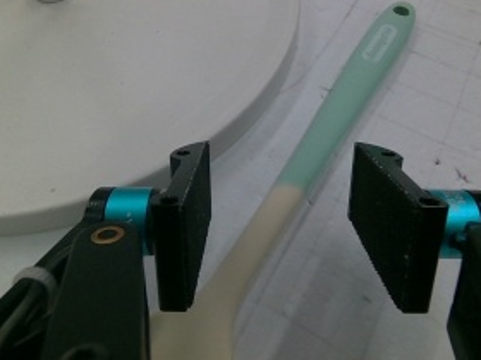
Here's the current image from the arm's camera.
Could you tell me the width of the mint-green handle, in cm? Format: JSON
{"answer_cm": 1.3}
